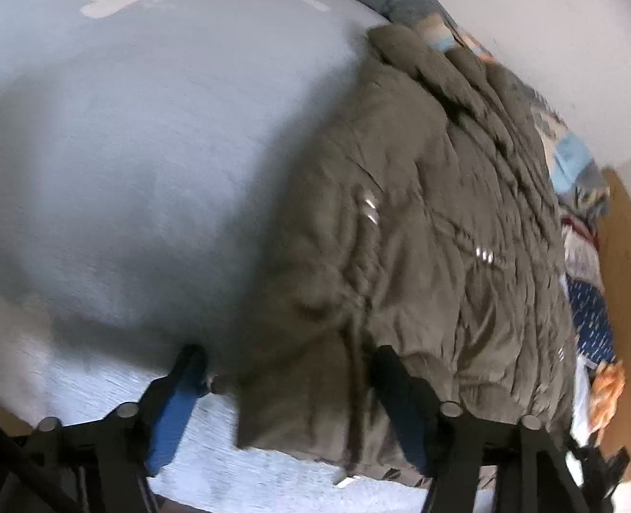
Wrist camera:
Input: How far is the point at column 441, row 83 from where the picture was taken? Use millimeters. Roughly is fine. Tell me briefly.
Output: Roughly 273 mm from the viewpoint.
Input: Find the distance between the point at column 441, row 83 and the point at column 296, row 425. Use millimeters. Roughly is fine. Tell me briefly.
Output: Somewhere around 348 mm.
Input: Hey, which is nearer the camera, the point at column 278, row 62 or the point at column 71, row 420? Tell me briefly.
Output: The nearer one is the point at column 71, row 420.
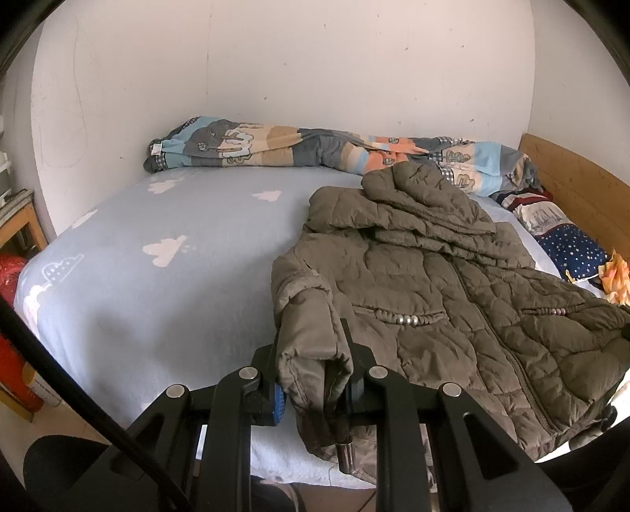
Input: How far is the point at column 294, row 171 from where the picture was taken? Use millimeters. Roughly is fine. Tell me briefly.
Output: Roughly 812 mm from the viewpoint.
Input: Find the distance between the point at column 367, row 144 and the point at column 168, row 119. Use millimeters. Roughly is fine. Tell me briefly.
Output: Somewhere around 913 mm.
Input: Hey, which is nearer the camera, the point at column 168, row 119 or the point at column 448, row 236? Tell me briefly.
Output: The nearer one is the point at column 448, row 236.
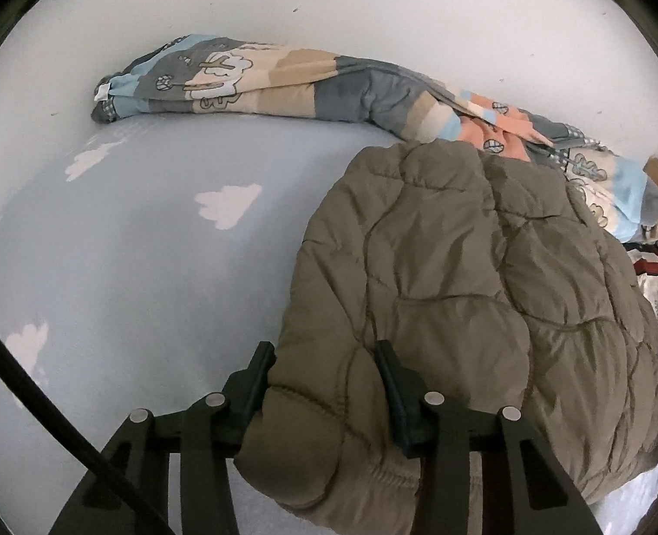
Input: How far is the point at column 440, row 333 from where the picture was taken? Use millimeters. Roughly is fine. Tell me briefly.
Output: Roughly 118 mm from the viewpoint.
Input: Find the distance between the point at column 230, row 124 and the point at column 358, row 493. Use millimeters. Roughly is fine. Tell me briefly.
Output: Somewhere around 543 mm.
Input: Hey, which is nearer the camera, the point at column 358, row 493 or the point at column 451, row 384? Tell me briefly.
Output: The nearer one is the point at column 358, row 493.
